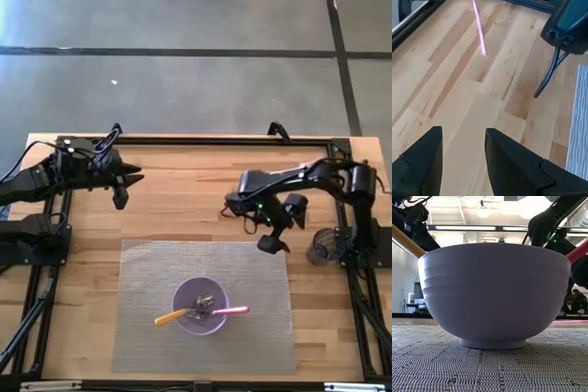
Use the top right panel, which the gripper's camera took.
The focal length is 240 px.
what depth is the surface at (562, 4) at 310mm
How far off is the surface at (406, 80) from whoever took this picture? 402mm
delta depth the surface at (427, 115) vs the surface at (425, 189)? 304mm
